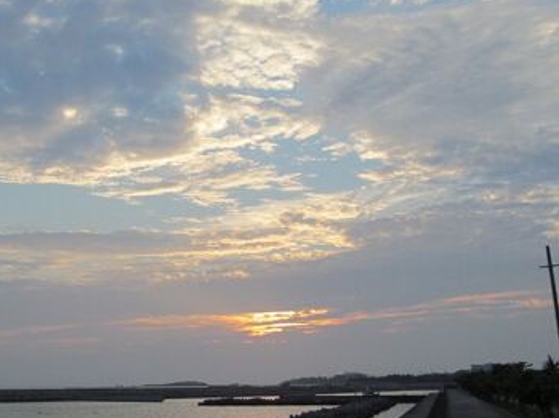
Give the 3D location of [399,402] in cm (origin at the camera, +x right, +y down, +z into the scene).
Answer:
(1050, 1722, 7112)

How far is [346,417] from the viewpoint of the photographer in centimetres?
4200

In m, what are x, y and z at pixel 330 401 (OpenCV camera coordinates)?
(4.85, 18.56, 76.68)

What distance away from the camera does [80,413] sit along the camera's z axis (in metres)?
66.1

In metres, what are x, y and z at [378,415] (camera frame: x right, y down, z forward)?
(6.42, 13.58, 52.46)

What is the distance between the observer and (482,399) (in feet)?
177

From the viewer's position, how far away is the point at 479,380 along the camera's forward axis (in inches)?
2272

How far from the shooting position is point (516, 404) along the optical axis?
41.7 m

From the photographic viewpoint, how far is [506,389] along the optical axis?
37.7 metres

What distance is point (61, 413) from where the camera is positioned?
66.9 meters

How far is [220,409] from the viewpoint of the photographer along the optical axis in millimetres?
75772

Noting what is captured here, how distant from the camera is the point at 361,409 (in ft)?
163
